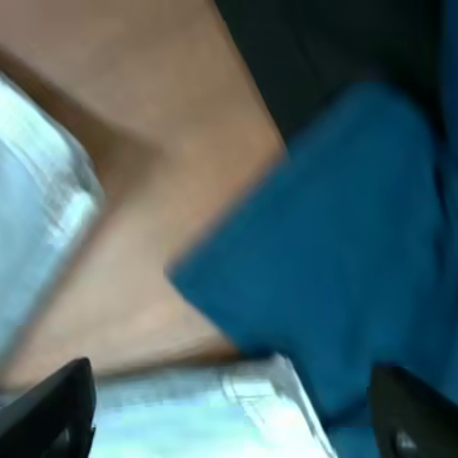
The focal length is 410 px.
can u tell if the dark blue garment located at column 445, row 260 is left or right of gripper
A. right
B. left
A.
Tell me the along-axis distance from the gripper's tips to the dark blue garment.
A. 4.8 centimeters
B. 13.0 centimeters
C. 7.9 centimeters
D. 2.9 centimeters
B.
